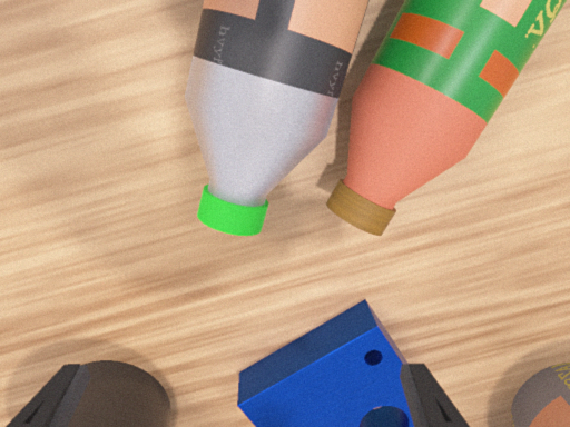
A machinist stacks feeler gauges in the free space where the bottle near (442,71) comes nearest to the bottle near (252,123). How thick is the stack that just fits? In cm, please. 0.7
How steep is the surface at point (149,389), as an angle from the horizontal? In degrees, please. 80
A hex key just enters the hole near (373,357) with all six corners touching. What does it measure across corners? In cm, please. 1.0
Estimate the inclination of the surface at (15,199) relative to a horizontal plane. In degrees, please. 0
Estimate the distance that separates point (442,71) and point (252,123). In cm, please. 7.3
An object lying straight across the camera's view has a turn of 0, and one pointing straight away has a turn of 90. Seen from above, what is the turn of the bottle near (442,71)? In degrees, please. 63
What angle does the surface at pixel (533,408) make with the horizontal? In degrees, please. 75
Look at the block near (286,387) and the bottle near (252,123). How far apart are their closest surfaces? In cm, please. 7.9
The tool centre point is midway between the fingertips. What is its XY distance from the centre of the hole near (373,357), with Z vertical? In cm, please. 9.4
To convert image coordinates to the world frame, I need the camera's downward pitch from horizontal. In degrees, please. 71
